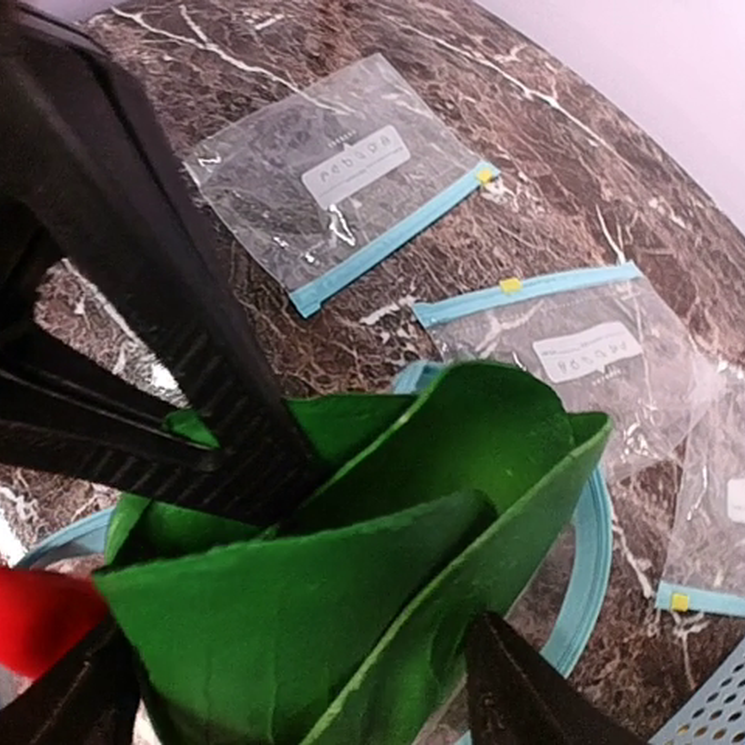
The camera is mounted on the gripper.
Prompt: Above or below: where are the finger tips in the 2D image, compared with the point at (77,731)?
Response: above

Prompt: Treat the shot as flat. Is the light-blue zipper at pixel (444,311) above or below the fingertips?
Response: above

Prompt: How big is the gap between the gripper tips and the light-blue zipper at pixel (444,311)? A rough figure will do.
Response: 25cm

